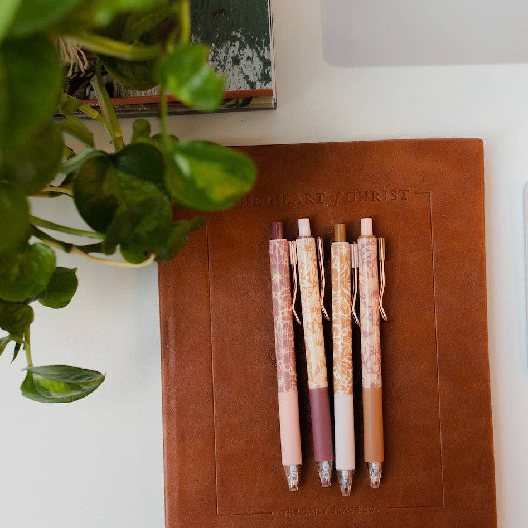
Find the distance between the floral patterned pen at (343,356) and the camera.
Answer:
433 millimetres
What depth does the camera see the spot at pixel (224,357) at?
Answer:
445 millimetres
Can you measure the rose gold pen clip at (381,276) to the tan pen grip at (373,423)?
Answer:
80 millimetres
